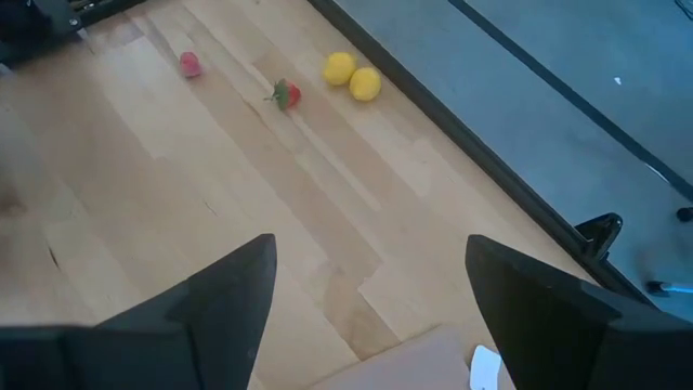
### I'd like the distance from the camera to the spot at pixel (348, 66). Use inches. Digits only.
19.4

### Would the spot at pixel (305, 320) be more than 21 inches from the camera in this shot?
No

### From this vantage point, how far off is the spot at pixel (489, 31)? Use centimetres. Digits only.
182.6

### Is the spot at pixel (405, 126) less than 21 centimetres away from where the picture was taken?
No

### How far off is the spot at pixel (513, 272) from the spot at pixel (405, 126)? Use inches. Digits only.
17.3

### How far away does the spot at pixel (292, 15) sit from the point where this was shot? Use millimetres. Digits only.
564

